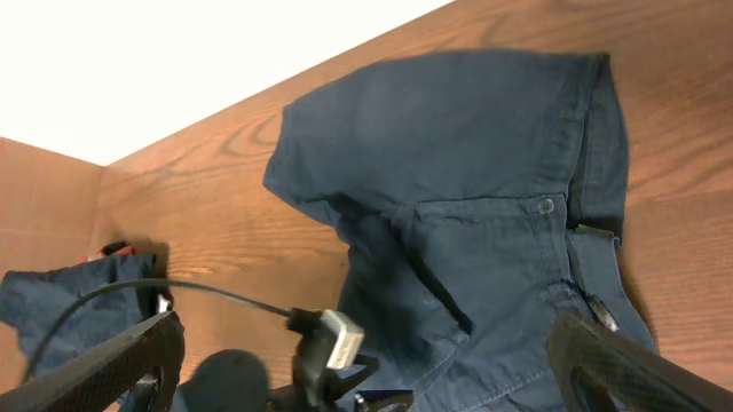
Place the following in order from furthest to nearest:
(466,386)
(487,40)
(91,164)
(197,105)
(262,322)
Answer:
(91,164), (197,105), (262,322), (487,40), (466,386)

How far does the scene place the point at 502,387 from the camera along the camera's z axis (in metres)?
0.40

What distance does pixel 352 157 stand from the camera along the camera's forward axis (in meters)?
0.58

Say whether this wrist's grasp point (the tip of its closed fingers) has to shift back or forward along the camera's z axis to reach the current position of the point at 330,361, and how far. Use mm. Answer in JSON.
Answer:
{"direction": "forward", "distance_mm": 230}

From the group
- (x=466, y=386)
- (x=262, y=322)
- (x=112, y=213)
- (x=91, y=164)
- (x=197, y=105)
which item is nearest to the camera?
(x=466, y=386)

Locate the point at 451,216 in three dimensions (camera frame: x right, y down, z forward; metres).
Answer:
(0.113, 0.016, 0.474)

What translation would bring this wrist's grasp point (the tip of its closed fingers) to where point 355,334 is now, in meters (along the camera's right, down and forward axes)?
(-0.006, 0.082, 0.237)

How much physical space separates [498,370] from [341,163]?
358mm

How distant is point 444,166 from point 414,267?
5.51 inches

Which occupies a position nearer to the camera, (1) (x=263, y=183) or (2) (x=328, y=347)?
(2) (x=328, y=347)

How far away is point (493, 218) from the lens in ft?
1.47

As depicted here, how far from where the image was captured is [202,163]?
31.13 inches

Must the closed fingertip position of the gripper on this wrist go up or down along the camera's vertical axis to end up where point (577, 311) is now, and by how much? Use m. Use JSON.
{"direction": "down", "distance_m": 0.076}

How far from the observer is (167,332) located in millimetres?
91

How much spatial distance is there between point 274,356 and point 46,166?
2.673 feet

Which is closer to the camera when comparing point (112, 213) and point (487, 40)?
point (487, 40)

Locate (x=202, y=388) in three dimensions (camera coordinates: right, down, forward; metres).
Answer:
(-0.110, 0.127, 0.253)

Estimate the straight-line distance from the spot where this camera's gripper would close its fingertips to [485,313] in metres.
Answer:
0.37

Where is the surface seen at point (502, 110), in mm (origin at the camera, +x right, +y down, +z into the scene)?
(178, -120, 474)

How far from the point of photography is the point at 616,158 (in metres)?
0.40

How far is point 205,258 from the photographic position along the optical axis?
71.0 centimetres

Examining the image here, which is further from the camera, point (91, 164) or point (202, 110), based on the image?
point (91, 164)

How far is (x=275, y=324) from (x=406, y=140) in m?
0.35

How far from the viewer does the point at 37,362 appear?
0.71m

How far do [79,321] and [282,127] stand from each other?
1.750ft

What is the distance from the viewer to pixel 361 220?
0.52 m

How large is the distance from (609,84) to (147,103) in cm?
81.0
